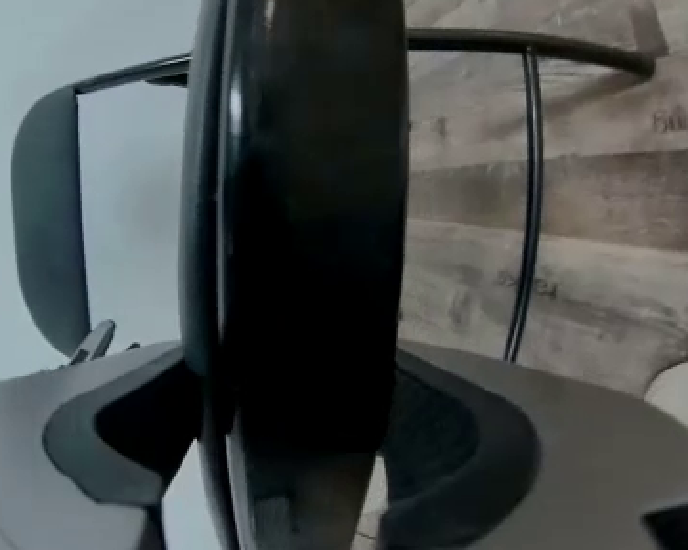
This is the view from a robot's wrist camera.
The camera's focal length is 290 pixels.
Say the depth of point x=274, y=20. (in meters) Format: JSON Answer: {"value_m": 0.05}
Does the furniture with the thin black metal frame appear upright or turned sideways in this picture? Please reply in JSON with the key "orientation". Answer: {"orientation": "sideways"}
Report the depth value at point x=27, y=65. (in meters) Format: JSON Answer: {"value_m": 0.29}
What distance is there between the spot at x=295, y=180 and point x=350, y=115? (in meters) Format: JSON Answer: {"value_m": 0.02}
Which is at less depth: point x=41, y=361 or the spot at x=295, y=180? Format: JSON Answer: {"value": "spot at x=295, y=180"}
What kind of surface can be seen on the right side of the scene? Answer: It is a weathered, wood-plank surface in grey and brown tones.
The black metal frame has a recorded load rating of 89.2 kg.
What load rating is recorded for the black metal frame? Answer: The black metal frame has a recorded load rating of 89.2 kg.
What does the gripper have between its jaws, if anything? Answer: a thick, dark, smooth-edged object
